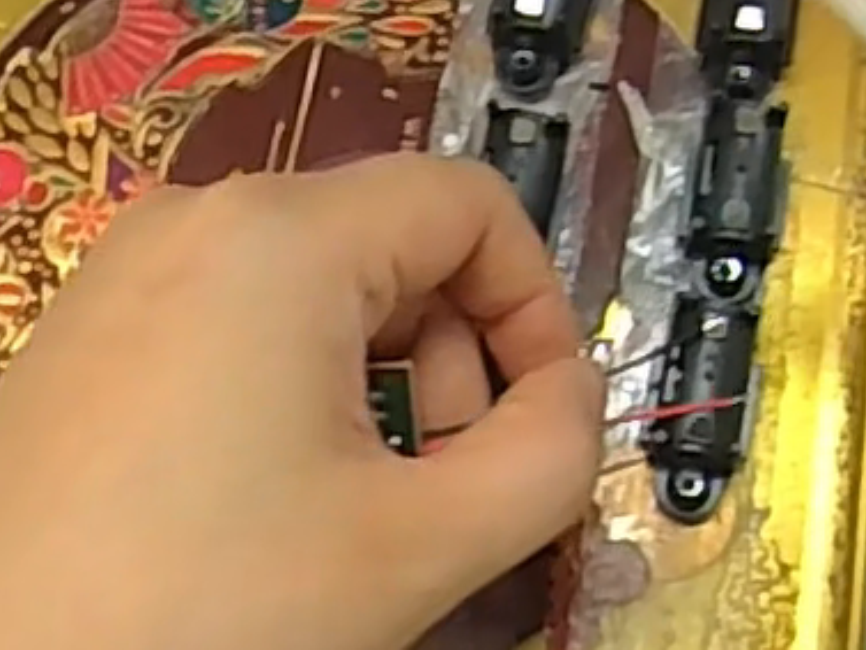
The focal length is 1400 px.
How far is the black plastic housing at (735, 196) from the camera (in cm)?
24.2
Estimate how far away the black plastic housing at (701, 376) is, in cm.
23.0
